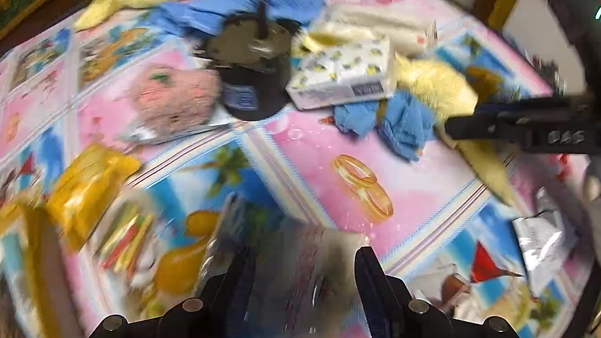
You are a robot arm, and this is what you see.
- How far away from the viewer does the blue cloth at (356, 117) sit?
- 7.2 inches
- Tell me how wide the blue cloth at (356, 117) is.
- 1.2 inches
